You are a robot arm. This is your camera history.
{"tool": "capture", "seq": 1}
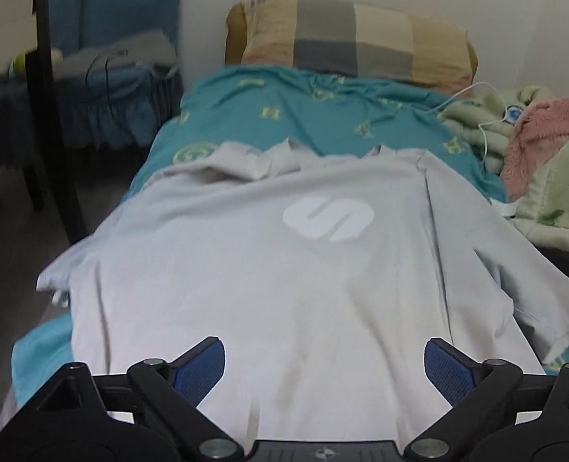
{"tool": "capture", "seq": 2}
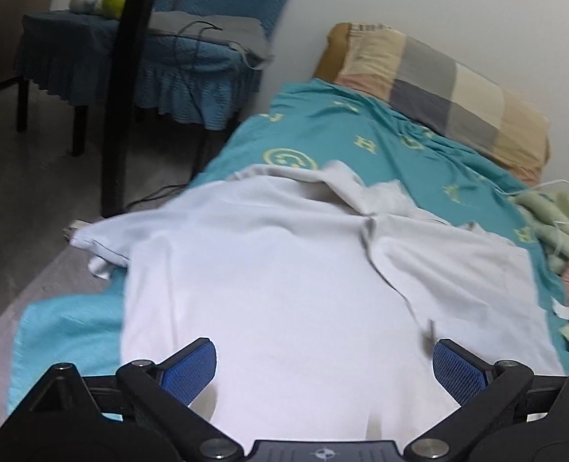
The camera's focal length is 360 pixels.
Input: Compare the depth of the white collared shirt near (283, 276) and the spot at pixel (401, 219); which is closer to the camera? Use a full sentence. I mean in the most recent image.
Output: Of the white collared shirt near (283, 276) and the spot at pixel (401, 219), the lower depth value goes to the white collared shirt near (283, 276).
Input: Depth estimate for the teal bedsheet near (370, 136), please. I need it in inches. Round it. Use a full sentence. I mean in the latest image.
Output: The z-distance from the camera to the teal bedsheet near (370, 136) is 26 in.
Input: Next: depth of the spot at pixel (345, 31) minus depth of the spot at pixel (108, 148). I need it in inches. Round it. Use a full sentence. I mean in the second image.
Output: Measured from the camera, the spot at pixel (345, 31) sits behind the spot at pixel (108, 148) by 9 in.
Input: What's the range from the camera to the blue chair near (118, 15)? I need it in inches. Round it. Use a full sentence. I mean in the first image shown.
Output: Relative to the camera, the blue chair near (118, 15) sits at a depth of 41 in.
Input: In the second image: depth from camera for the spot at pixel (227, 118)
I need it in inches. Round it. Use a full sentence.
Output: The spot at pixel (227, 118) has a depth from the camera of 38 in.
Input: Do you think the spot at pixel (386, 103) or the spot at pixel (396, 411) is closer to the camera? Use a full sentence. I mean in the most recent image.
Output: Checking the spot at pixel (386, 103) against the spot at pixel (396, 411), the one with less depth is the spot at pixel (396, 411).
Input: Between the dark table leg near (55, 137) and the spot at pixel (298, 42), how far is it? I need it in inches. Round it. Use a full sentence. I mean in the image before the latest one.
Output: The estimated distance from the dark table leg near (55, 137) to the spot at pixel (298, 42) is 29 in.
